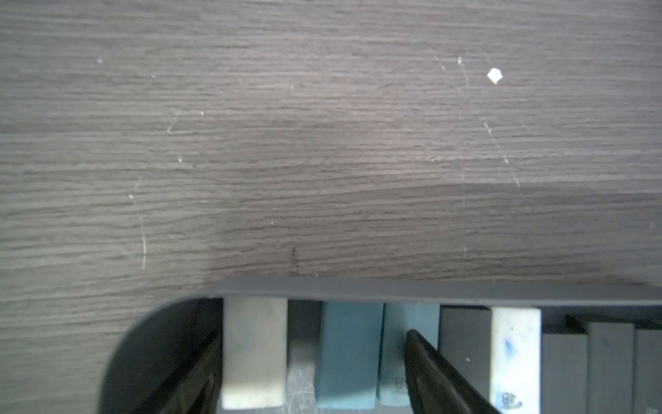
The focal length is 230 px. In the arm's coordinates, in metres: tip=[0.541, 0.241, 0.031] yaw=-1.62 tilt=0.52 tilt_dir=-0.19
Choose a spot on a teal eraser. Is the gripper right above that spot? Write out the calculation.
Teal eraser: at (349, 355)
Where the gripper would land: (322, 340)
Offset right in the picture ≈ 0.010 m
Offset up in the picture ≈ -0.004 m
Picture right, in the arm's axes = (cos(yaw), sin(yaw)) = (cos(-1.62), sin(-1.62)) = (-0.049, -0.999)
Picture up, in the arm's axes = (-sin(yaw), cos(yaw)) = (0.999, -0.049)
Move = offset right · picture right + offset up · picture up = 0.010 · (-0.049, -0.999) + (-0.004) · (0.999, -0.049) = (-0.004, -0.010) m
New position = tip + move = (0.541, 0.241) + (-0.004, -0.010) = (0.537, 0.231) m
Distance to move = √((-0.004)² + (-0.010)²) = 0.011 m
Lined up (within 0.02 m)? 0.011 < 0.02, so yes
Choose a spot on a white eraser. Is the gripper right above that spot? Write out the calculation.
White eraser: at (254, 351)
Where the gripper would land: (322, 340)
Offset right in the picture ≈ -0.026 m
Offset up in the picture ≈ 0.001 m
Picture right, in the arm's axes = (cos(yaw), sin(yaw)) = (cos(-1.62), sin(-1.62)) = (-0.049, -0.999)
Picture up, in the arm's axes = (-sin(yaw), cos(yaw)) = (0.999, -0.049)
Move = offset right · picture right + offset up · picture up = -0.026 · (-0.049, -0.999) + 0.001 · (0.999, -0.049) = (0.002, 0.026) m
New position = tip + move = (0.541, 0.241) + (0.002, 0.026) = (0.543, 0.267) m
Distance to move = √(0.002² + 0.026²) = 0.026 m
Lined up (within 0.02 m)? 0.026 ≥ 0.02, so no
